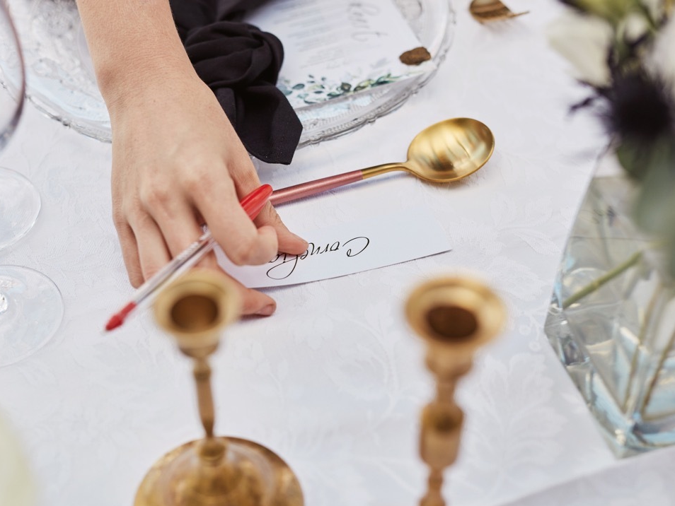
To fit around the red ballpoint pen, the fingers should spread 1.0 cm.
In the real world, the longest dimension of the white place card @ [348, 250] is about 13.3 cm.
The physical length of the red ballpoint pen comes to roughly 12.5 cm.
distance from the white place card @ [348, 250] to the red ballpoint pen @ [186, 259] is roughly 10.9 cm
